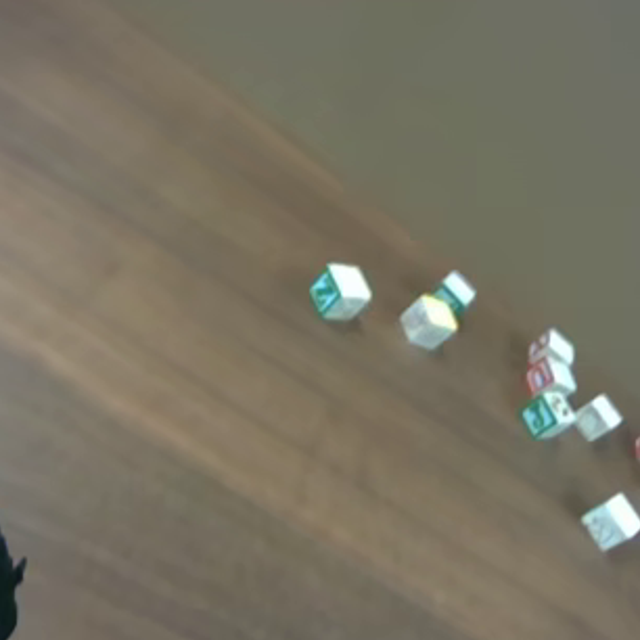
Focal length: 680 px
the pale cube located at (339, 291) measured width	4.4 centimeters.
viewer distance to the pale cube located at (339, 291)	49.2 centimeters.
